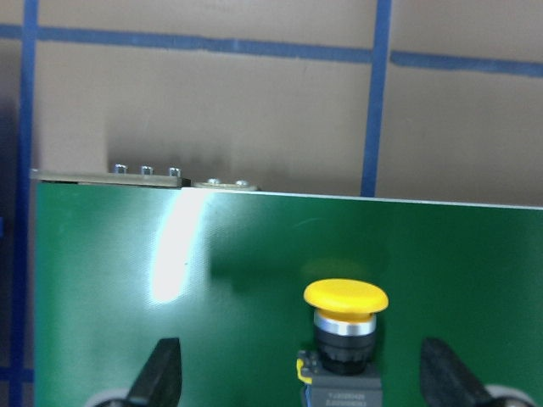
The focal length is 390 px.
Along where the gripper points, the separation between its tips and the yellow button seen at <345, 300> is 4 centimeters.
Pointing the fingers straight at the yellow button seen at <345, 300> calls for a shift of 2 centimeters right and 1 centimeter up.
